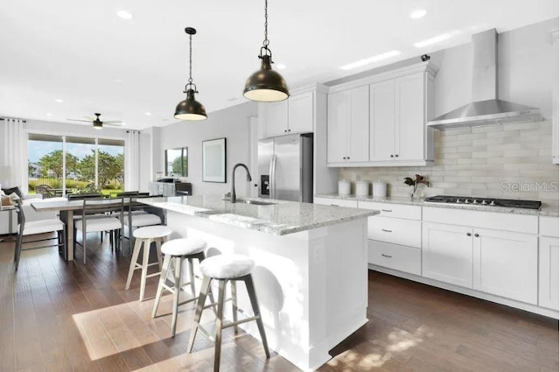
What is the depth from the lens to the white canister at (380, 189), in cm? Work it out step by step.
Edge pixels: (379, 180), (379, 197)
True span parallel to the image plane ≈ 21.7 cm
Span in the image = 197 - 180 = 17 px
Focal length ≈ 310 px
Distance = focal length · true span / span in the image = 310 · 21.7 / 17 = 395.7 cm
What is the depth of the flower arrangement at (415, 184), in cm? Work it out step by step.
Edge pixels: (410, 196), (430, 182)
True span parallel to the image plane ≈ 28.6 cm
Span in the image = √((430 - 410)² + (196 - 182)²) = 24 px
Distance = focal length · true span / span in the image = 310 · 28.6 / 24 = 369.4 cm
